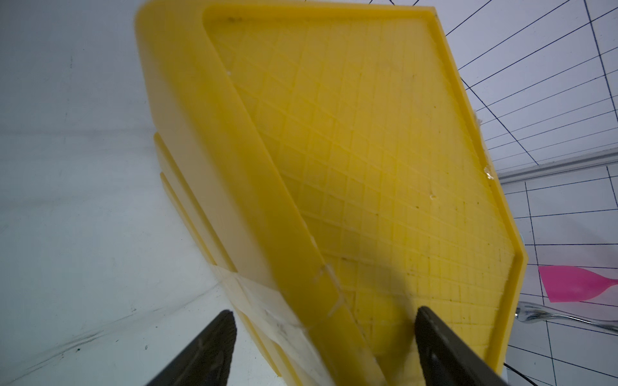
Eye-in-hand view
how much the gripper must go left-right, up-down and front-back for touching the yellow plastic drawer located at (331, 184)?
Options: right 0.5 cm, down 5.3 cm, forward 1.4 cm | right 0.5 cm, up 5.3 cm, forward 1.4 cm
right 0.5 cm, up 5.3 cm, forward 1.4 cm

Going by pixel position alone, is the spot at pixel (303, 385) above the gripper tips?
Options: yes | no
no

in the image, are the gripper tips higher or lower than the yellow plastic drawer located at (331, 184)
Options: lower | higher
lower

